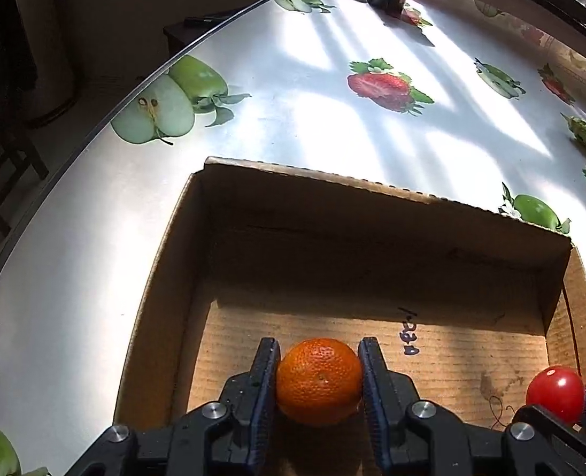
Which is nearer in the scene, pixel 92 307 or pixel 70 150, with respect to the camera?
pixel 92 307

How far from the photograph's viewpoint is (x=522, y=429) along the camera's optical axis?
5.4 centimetres

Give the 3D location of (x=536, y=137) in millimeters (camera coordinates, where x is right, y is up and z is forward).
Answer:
(236, 105, 249)

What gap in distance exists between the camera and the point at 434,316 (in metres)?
0.140

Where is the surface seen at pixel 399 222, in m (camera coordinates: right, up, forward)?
(0.047, 0.007, 0.141)

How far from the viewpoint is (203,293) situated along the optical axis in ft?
0.452

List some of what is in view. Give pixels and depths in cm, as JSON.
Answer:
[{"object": "tomato", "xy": [555, 392], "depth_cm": 9.0}, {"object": "open cardboard box", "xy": [375, 201], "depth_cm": 13.4}, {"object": "round table", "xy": [322, 126], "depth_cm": 20.8}, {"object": "orange mandarin", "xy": [319, 380], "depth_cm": 9.3}]

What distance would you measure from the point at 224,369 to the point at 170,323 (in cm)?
2.8

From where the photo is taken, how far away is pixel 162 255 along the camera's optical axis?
0.111m

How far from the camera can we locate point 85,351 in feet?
0.384

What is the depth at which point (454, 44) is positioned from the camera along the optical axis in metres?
0.343

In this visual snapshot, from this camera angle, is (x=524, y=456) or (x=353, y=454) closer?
(x=524, y=456)

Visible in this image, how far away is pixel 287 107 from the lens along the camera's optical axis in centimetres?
21.6

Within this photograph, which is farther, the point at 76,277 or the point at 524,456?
the point at 76,277

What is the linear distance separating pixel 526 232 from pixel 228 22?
0.912 feet

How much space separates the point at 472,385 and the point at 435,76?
0.915ft

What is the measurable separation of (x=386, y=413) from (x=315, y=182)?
0.297 ft

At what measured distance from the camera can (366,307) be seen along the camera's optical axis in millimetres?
140
